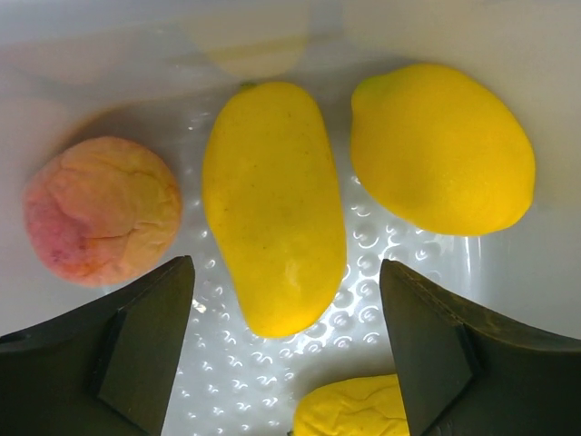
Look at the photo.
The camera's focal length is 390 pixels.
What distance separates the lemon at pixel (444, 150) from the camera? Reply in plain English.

The image puts the lemon at pixel (444, 150) at a depth of 145 mm.

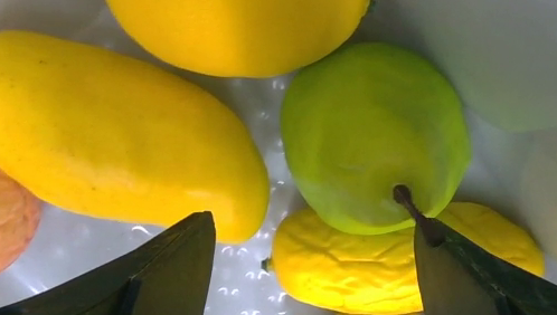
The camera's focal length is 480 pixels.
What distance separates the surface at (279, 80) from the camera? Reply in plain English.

The image puts the surface at (279, 80) at a depth of 207 mm.

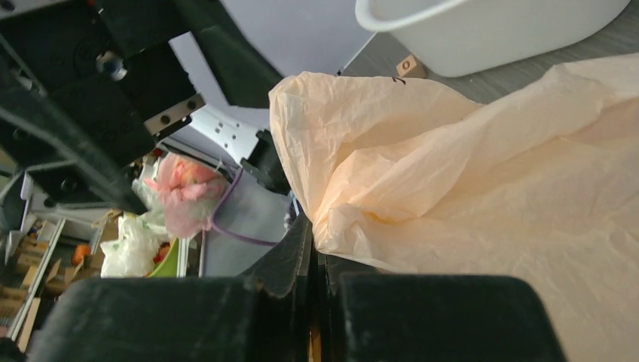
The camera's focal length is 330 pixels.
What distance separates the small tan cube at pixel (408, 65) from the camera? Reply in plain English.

The image puts the small tan cube at pixel (408, 65) at a depth of 488 mm.

